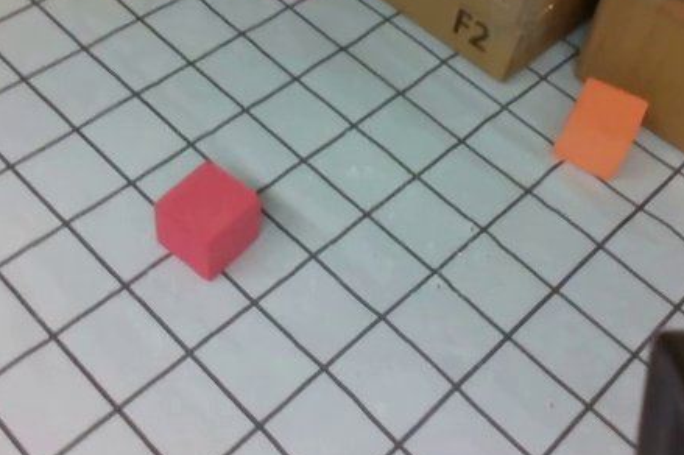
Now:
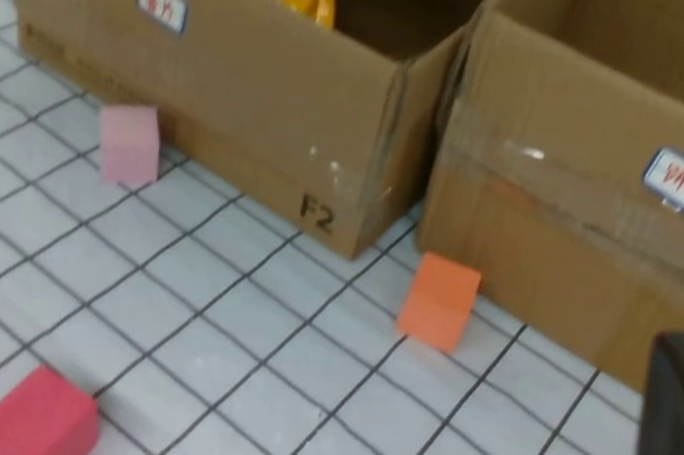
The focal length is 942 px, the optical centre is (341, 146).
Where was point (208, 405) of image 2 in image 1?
[362, 211]
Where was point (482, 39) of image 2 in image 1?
out of view
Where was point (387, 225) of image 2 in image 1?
[544, 47]
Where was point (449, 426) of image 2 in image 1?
[603, 249]
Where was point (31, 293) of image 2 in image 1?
[195, 96]
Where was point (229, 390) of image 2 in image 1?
[383, 199]
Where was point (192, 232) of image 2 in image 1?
[347, 48]
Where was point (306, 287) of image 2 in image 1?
[460, 107]
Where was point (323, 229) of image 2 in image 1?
[476, 48]
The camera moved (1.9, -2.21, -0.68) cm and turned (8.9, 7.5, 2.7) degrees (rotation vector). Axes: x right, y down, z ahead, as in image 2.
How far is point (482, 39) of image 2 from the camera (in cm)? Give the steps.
Same point in image 1: out of view, so can't triangulate
Depth by eye ≈ 47.8 cm
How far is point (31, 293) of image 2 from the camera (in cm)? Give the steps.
Same point in image 1: (195, 96)
Lens distortion: small
Corrected for the turn = (195, 96) rotated by (-8.9, -7.5, -2.7) degrees = (65, 254)
Parallax in y = 254 - 293 = -39 px
Pixels from centre = 254 - 146 = 108 px
Depth = (focal length · move down - pixels from centre · move ahead) / parallax = (942 · (-2.21) - 108 · (-0.68)) / (-39) = (-2081.82 - (-73.44)) / (-39) = -2008.38 / (-39) = 51.5 cm
